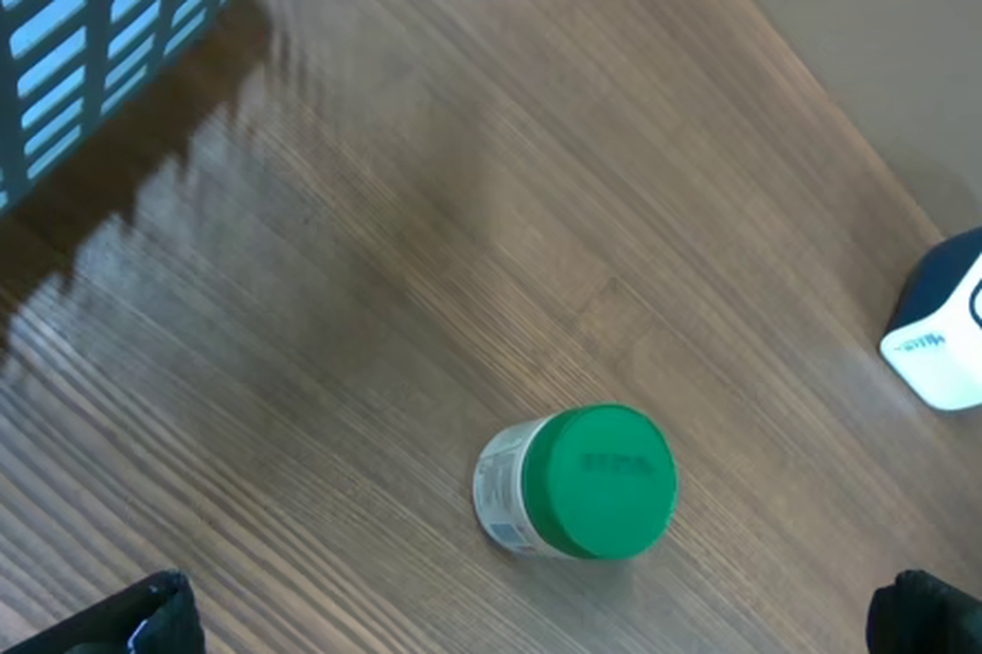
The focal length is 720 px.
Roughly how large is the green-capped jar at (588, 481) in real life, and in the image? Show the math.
Real size ≈ 9.6 cm
Edges: (474, 481), (677, 481)
Apparent size = 677 - 474 = 203 px
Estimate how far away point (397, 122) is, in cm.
38.4
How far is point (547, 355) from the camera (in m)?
0.398
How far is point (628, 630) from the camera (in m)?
0.386
